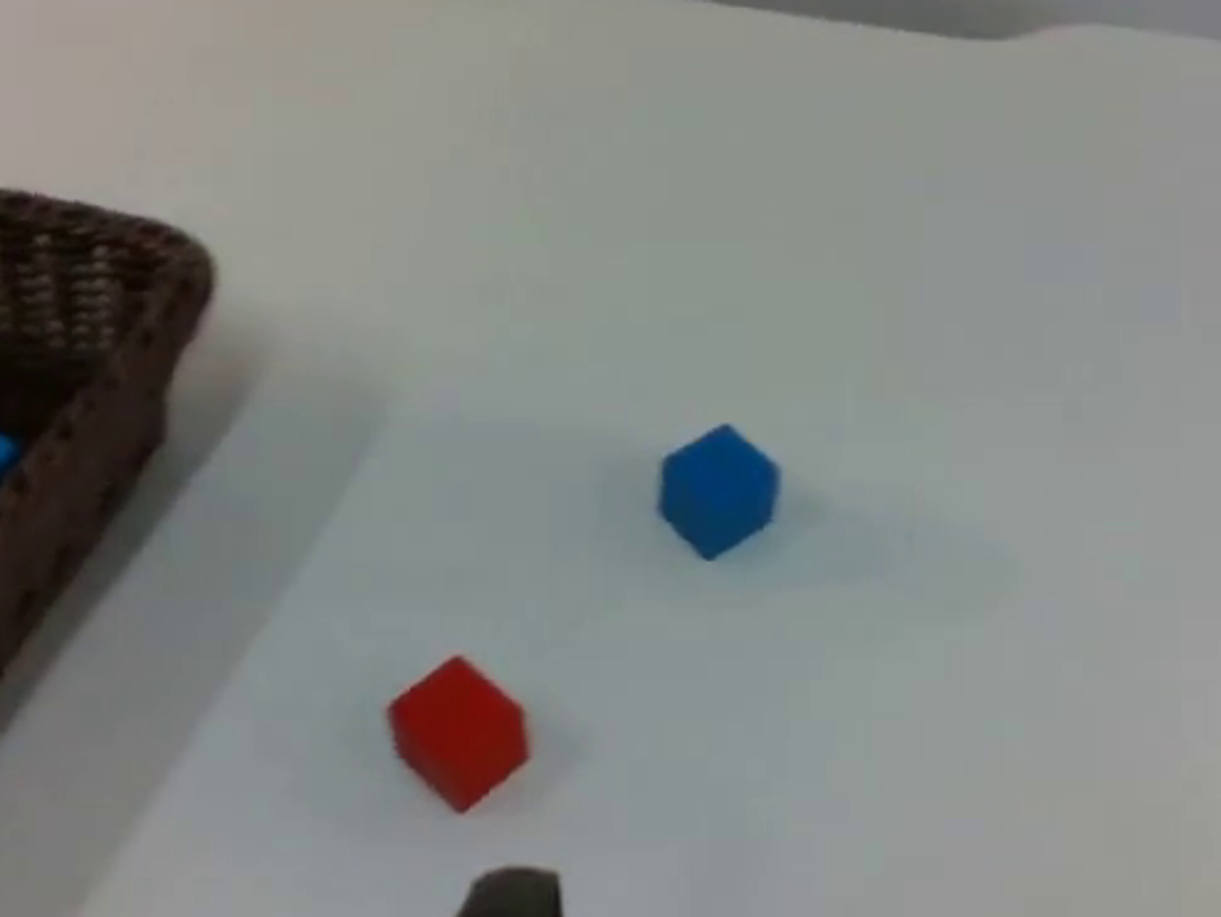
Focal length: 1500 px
- distance the small blue cube seen at (718, 483) and the basket seen at (38, 317)
A. 10.0 inches
B. 16.7 inches
C. 27.8 inches
- A
- Planning a pinch grasp on the small blue cube seen at (718, 483): how wide is it?
A. 0.8 inches
B. 1.5 inches
C. 0.4 inches
- B
- Range to the small blue cube seen at (718, 483)?
A. 12.5 inches
B. 19.4 inches
- B
